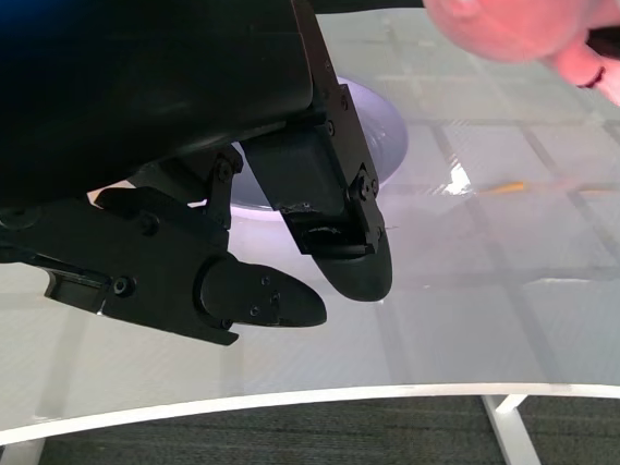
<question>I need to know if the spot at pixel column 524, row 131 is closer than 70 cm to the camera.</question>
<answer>yes</answer>
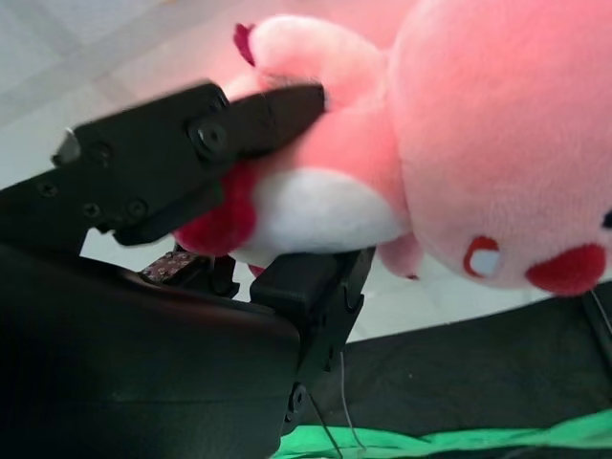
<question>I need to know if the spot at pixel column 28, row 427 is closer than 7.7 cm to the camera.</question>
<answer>yes</answer>
